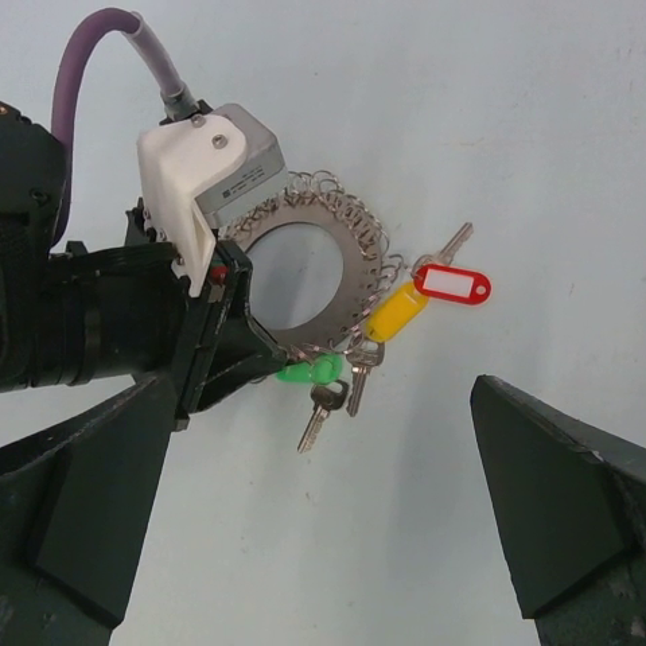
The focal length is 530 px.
which way to slide the red plastic tag located at x=438, y=281 so it lines up with the gripper, left or right in the photo?
[1] left [2] right

1

Say the yellow tag located at x=405, y=303 slides left. Does it end up farther from the gripper?
[1] No [2] Yes

1

Is it true that advancing the gripper 8 cm would make its fingertips overshoot the red plastic tag located at x=438, y=281?
[1] Yes [2] No

2

